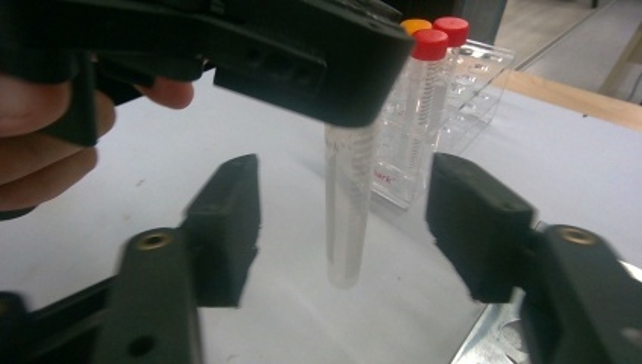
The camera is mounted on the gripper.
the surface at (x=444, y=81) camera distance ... 210 millimetres
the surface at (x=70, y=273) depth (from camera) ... 229 millimetres
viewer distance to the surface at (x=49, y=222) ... 263 millimetres
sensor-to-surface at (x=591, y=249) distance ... 66 millimetres
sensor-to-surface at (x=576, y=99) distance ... 397 millimetres
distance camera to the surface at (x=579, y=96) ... 402 millimetres
